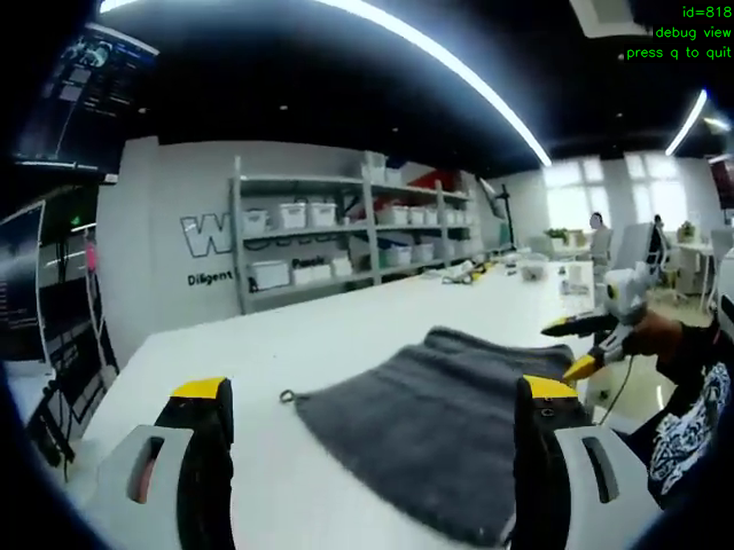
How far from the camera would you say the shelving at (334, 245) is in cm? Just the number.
323
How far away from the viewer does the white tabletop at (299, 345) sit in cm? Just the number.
60
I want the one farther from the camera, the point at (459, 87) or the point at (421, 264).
point at (421, 264)
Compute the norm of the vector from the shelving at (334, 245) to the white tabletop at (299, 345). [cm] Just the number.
271
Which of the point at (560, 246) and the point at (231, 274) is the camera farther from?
point at (560, 246)
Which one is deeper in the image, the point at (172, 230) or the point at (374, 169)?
point at (374, 169)
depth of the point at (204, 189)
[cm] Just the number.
216
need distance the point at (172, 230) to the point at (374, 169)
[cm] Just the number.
255
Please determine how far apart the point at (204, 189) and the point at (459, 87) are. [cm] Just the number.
325
